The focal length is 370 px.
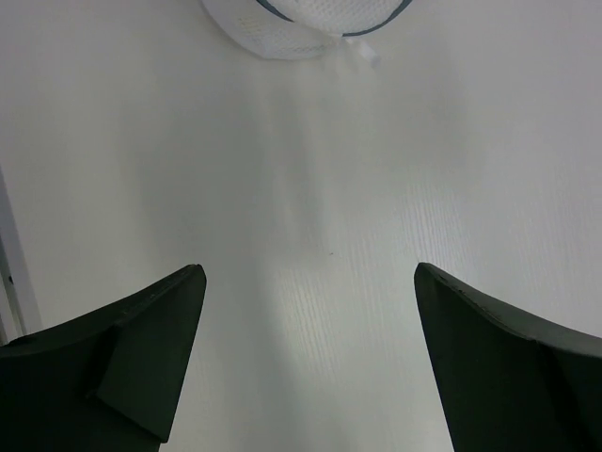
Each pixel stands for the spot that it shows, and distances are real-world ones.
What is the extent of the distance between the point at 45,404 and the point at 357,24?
27.7 centimetres

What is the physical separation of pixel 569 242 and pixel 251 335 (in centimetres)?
33.5

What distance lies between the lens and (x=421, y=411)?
0.367 m

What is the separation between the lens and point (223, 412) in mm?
346

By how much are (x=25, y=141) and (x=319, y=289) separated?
29.0cm

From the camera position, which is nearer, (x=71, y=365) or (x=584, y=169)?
(x=71, y=365)

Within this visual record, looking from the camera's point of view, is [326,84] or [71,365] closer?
[71,365]

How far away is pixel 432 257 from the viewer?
35.9 cm

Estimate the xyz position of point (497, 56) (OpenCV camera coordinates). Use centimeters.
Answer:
(18.7, -16.6, 35.6)

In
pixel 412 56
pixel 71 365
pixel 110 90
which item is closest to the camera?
pixel 71 365

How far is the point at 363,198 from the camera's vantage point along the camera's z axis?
1.145 feet

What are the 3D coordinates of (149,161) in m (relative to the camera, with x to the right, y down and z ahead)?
(-0.140, -0.058, 0.326)

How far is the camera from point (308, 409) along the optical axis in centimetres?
35.4

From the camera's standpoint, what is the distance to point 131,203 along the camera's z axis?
1.071 feet

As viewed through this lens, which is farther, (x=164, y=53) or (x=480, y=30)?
(x=480, y=30)

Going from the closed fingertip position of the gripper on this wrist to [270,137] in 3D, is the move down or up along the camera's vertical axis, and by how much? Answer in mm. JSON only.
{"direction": "up", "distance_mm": 101}

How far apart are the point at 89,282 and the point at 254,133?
19.9cm

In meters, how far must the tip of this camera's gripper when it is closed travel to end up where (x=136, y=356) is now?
0.073

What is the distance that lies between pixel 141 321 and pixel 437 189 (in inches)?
12.51

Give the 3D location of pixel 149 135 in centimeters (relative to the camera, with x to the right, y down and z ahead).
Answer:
(-13.9, -8.1, 32.5)

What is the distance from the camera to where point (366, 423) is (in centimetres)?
36.1

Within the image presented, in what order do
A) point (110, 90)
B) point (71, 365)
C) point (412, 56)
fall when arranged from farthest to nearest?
1. point (412, 56)
2. point (110, 90)
3. point (71, 365)

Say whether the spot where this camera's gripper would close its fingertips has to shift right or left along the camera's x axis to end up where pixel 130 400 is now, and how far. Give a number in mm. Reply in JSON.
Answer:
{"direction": "left", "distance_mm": 44}

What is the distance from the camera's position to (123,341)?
87 mm

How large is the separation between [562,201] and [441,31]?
0.209 metres

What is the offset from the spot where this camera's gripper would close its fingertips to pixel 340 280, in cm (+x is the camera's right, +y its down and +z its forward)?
(3.3, 3.2, 20.2)

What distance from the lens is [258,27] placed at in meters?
0.291
